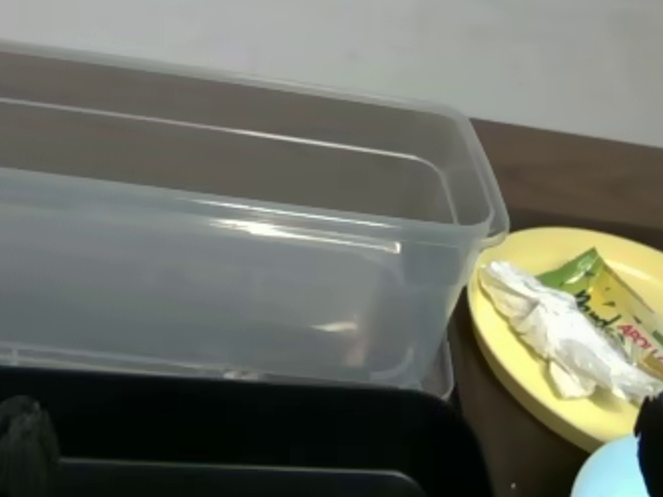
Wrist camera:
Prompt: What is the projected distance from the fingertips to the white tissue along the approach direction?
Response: approximately 17.9 cm

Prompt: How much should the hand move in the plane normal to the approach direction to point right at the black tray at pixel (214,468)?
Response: 5.2 cm left, 14.3 cm down

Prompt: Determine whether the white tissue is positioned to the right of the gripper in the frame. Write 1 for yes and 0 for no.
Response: 1

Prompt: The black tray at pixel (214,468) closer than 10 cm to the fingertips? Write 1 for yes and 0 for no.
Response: 0

